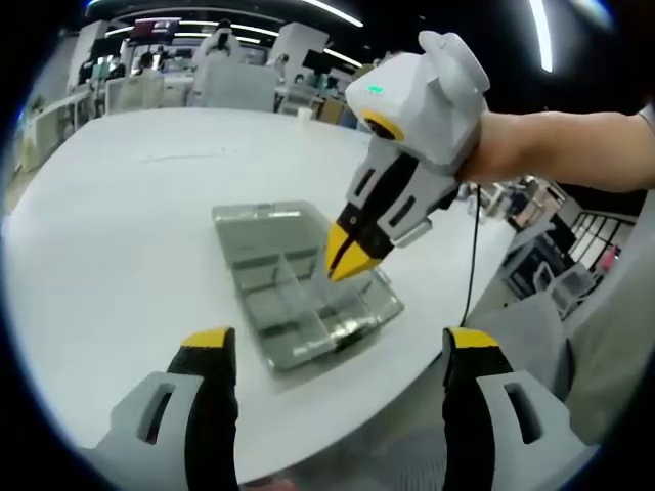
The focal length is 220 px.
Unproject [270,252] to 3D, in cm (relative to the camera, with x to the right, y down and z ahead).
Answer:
(-8.1, 1.7, 25.8)

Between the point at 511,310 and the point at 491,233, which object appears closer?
the point at 511,310

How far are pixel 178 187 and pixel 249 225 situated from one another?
0.182 metres

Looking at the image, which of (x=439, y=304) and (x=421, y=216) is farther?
(x=439, y=304)

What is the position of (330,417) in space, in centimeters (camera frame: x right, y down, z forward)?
(-0.7, 17.2, 15.6)

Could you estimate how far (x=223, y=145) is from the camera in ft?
1.614

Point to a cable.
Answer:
(474, 254)

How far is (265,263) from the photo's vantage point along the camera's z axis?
0.227 metres

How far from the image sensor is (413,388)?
209mm

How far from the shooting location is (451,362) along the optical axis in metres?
0.075

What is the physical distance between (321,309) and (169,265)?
0.655 feet

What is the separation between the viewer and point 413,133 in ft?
0.327

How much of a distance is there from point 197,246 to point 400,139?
268mm

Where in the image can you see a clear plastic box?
(268,307)

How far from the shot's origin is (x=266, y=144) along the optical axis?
0.587 m

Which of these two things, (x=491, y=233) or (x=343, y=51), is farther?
(x=343, y=51)

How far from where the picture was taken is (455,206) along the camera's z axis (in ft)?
2.836

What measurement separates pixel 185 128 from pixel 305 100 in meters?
2.476

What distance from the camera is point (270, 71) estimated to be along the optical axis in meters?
1.004

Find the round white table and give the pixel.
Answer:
(123, 225)
